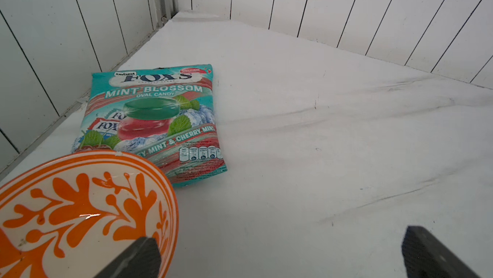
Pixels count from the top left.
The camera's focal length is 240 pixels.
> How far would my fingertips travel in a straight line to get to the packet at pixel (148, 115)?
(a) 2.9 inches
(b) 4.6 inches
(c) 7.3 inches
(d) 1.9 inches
(c) 7.3 inches
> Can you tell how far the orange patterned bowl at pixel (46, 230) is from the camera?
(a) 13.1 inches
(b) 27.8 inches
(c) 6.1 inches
(c) 6.1 inches
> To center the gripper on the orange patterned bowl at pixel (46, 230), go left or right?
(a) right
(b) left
(b) left
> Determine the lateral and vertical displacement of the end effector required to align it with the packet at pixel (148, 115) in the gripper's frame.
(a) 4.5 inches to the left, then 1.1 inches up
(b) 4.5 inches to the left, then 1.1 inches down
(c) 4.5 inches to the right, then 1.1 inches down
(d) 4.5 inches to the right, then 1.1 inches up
(b) 4.5 inches to the left, then 1.1 inches down
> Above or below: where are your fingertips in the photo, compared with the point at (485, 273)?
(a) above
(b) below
(a) above
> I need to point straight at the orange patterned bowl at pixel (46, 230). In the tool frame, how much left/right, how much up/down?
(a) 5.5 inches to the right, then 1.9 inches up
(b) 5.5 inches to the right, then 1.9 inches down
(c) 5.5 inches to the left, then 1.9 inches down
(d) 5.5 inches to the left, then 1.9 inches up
(c) 5.5 inches to the left, then 1.9 inches down
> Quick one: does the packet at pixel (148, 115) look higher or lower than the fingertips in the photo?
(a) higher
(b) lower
(a) higher
